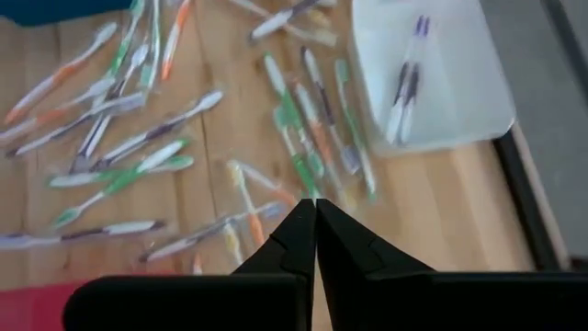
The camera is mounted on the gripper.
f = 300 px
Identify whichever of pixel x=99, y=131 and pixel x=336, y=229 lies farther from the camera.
Pixel x=99, y=131 is further.
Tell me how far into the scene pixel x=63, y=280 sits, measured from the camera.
I'd say 33.9 cm.
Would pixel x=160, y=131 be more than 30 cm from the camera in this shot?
yes
